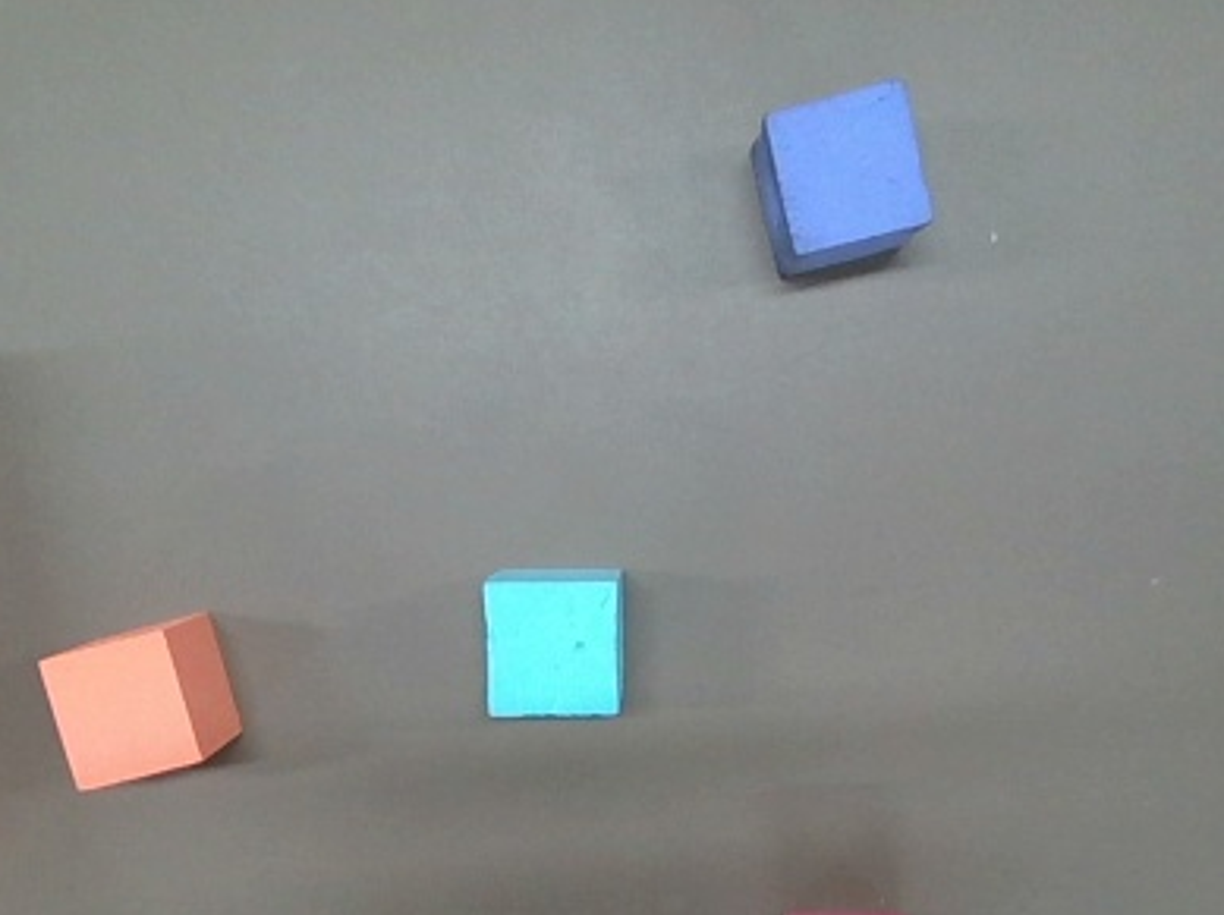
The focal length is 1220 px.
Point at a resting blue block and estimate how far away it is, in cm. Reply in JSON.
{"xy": [549, 617], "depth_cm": 52.8}
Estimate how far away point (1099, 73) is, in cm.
54.7
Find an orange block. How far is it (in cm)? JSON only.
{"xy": [143, 705], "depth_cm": 53.8}
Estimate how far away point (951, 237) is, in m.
0.559
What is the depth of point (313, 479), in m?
0.583
